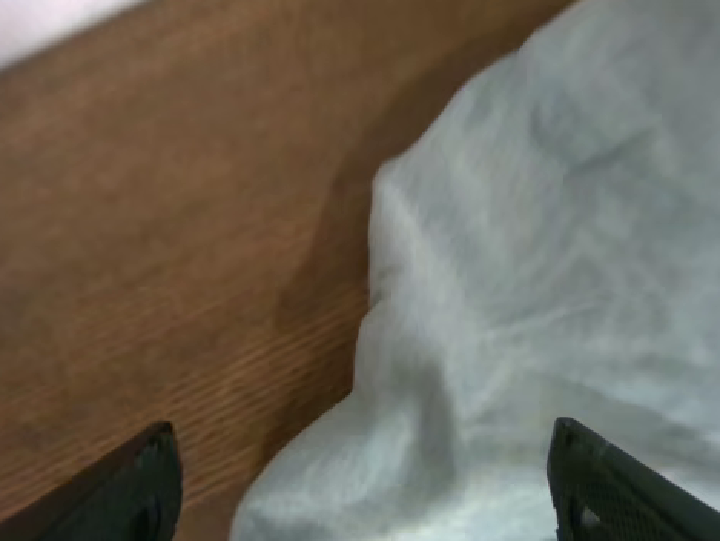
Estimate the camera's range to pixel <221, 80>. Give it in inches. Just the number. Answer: 6.3
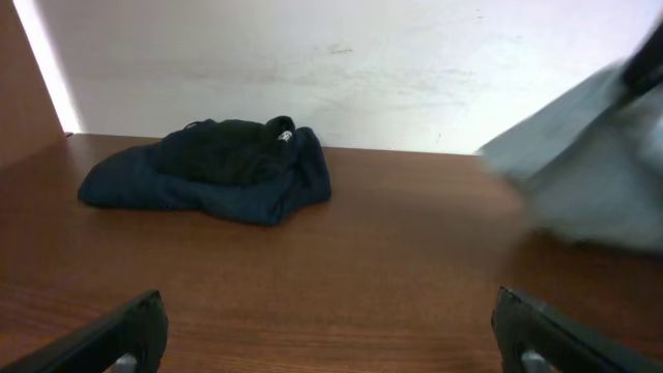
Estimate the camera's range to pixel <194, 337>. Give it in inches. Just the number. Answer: 10.8
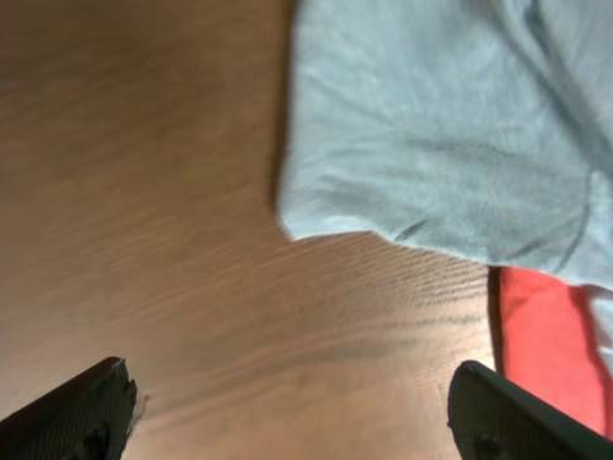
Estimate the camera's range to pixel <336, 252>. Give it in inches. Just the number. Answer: 8.1
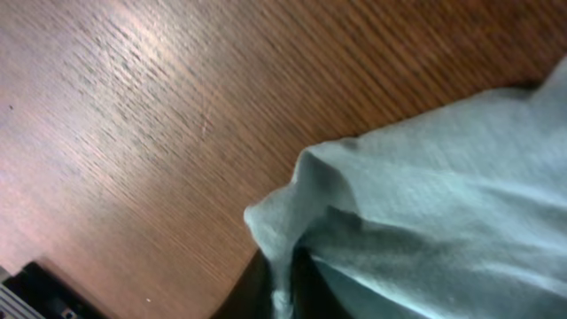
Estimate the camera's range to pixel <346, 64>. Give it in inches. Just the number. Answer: 2.7
